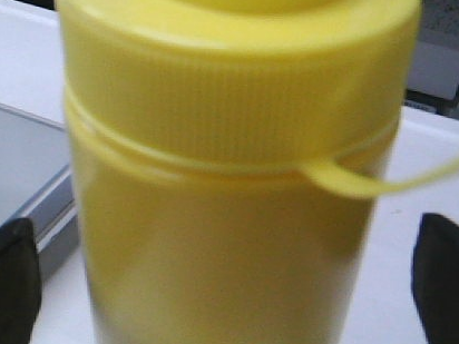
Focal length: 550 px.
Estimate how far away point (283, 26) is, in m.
0.075
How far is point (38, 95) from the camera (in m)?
0.354
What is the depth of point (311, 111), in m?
0.077
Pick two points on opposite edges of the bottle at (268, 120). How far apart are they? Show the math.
Real size ≈ 5.9 cm
Edges: (66, 120), (400, 120)
Size in pixels = 400 − 66 = 334 px
